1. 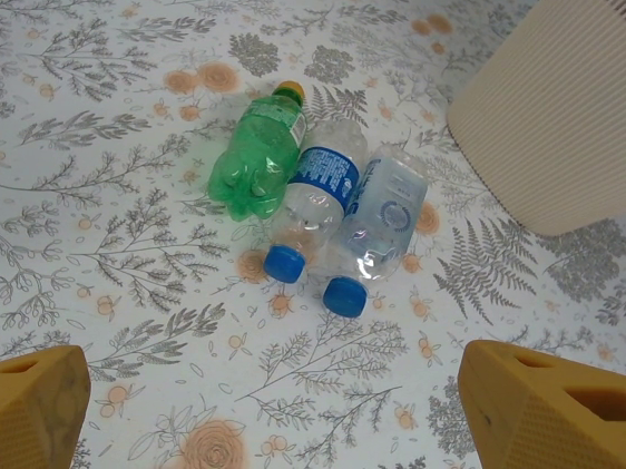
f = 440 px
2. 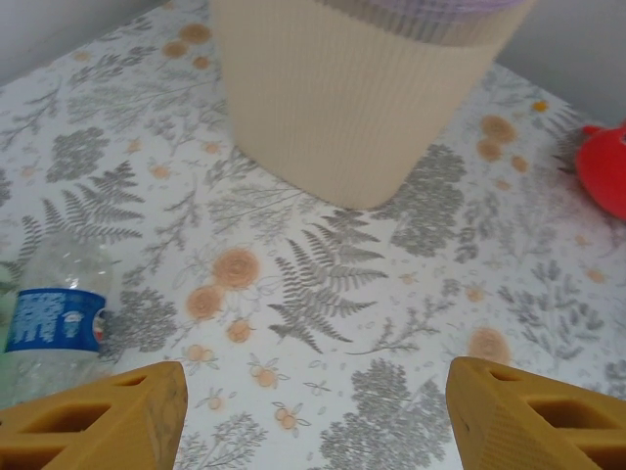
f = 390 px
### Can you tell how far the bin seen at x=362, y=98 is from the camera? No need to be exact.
26 centimeters, roughly.

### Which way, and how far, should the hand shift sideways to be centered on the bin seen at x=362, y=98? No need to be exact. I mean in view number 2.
3 centimeters to the right, more or less.

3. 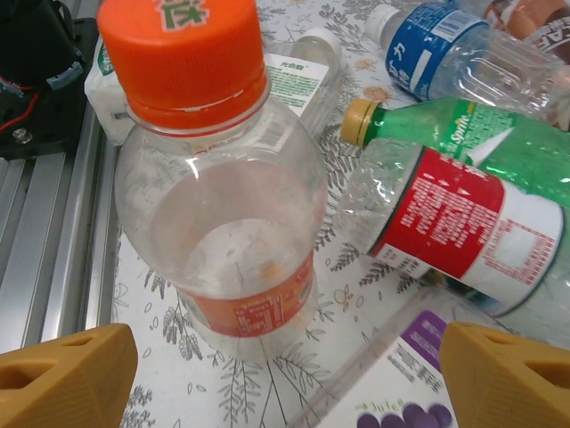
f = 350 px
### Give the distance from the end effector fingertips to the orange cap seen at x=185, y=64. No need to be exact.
approx 7 centimeters

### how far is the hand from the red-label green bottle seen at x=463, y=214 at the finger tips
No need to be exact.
About 10 centimeters.

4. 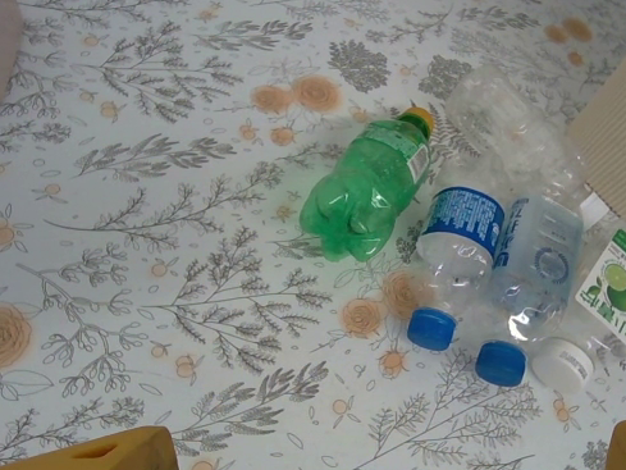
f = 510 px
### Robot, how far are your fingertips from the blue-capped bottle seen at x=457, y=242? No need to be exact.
26 centimeters.

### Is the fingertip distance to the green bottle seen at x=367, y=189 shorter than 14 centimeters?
nope

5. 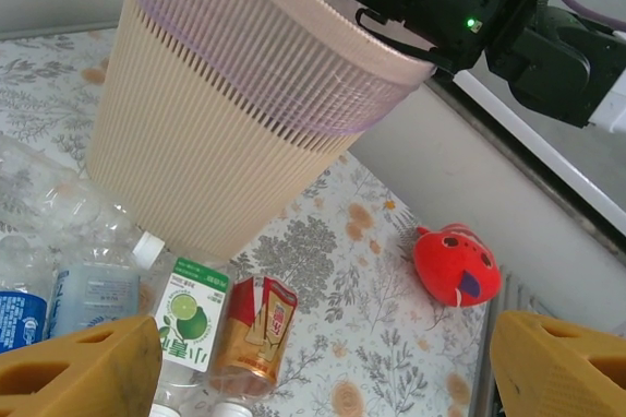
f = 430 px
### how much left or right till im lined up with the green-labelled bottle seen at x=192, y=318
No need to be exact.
Maybe 11 centimeters to the left.

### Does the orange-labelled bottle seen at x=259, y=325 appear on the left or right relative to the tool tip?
Should be left.

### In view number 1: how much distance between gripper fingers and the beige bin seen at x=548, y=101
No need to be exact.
42 centimeters in a straight line.

